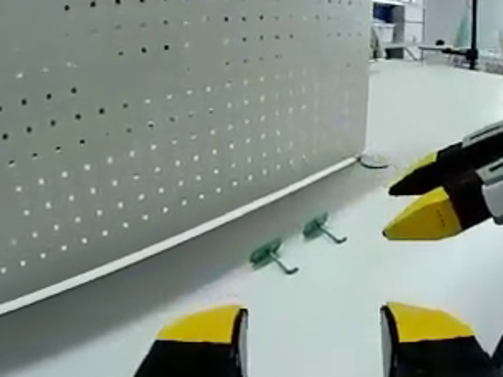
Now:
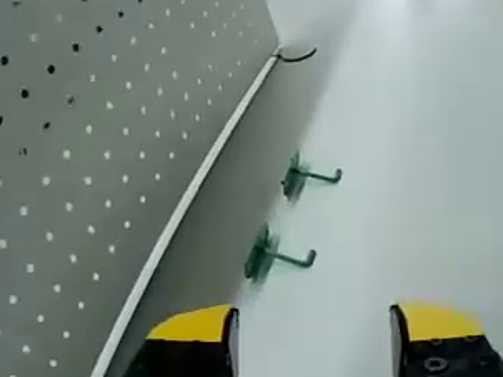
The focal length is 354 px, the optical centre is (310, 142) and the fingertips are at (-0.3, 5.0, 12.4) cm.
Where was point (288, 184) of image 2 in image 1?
[309, 229]
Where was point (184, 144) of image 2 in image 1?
[246, 182]
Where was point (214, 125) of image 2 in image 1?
[274, 183]
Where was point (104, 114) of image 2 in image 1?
[206, 134]
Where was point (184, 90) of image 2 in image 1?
[265, 150]
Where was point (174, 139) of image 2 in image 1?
[242, 175]
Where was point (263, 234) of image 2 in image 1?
[275, 243]
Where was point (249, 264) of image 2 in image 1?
[255, 254]
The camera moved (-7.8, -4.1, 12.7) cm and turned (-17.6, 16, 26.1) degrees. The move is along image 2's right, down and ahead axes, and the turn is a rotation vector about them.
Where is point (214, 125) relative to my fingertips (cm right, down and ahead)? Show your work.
Same point in image 1: (274, 183)
Lens distortion: too large to triangulate
Depth by eye ≈ 35.8 cm
Right of the camera ≈ -10.0 cm
Down from the camera ≈ -1.7 cm
From the fingertips = (right, down, depth) - fingertips = (-10.0, -1.7, 35.8) - (-0.3, 5.0, 12.4) = (-9.7, -6.7, 23.4) cm
Would the fingertips close on that exact spot? no
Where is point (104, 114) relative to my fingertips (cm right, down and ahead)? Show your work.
Same point in image 1: (206, 134)
Lens distortion: too large to triangulate
Depth by eye ≈ 22.4 cm
Right of the camera ≈ -14.9 cm
Down from the camera ≈ -2.0 cm
From the fingertips = (right, down, depth) - fingertips = (-14.9, -2.0, 22.4) - (-0.3, 5.0, 12.4) = (-14.6, -7.0, 10.0) cm
Would the fingertips close on that exact spot? no
